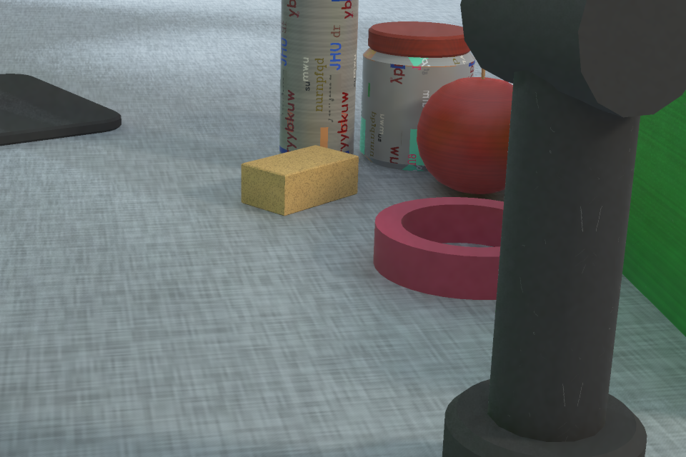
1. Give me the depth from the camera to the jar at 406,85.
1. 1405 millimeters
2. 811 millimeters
2.
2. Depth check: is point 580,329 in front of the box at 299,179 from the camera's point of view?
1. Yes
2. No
1.
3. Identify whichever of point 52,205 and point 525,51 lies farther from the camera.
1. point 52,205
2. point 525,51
1.
